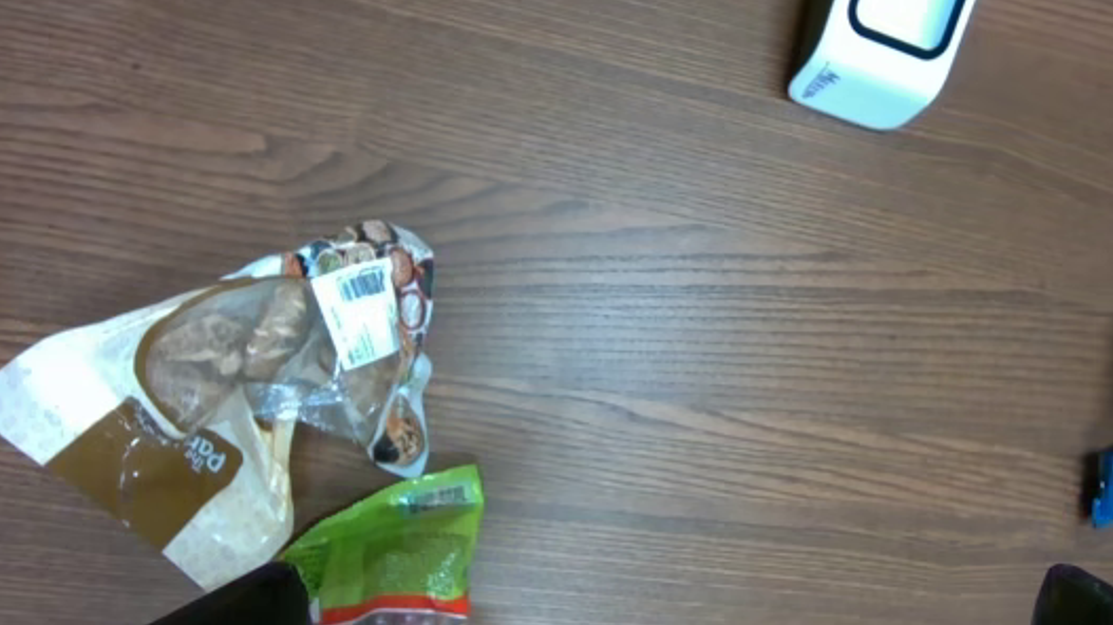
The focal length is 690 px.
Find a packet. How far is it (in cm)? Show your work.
Pixel: (153, 402)
Edges: (190, 292), (282, 543)
Size in pixels = sqrt((282 - 190)^2 + (543 - 292)^2) = 267 px
True size ≈ 13.6 cm
Distance = focal length * true size / size in pixels = 690 * 13.6 / 267 = 35.1 cm
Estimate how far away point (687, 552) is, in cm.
44.7
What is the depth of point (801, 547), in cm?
46.7
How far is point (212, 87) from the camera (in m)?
0.382
